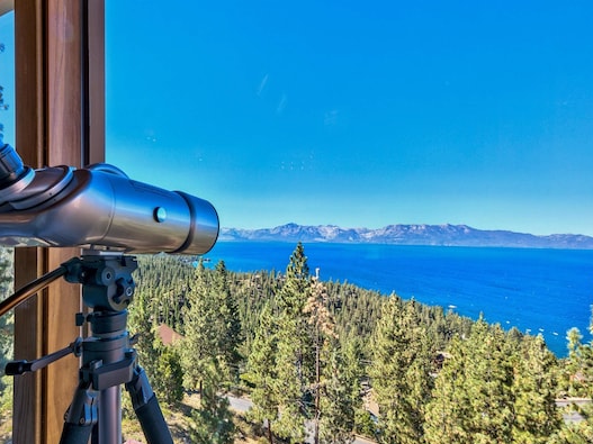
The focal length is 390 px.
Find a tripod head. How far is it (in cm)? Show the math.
Pixel: (104, 280)
Endpoints: (64, 264), (133, 291)
Apparent size = sqrt((133 - 64)^2 + (291 - 264)^2) = 74 px
True size: about 10.7 cm
Depth = focal length * true size / apparent size = 390 * 10.7 / 74 = 56.4 cm
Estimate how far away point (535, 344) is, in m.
0.764
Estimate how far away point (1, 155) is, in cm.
44.4
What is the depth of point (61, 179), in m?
0.483
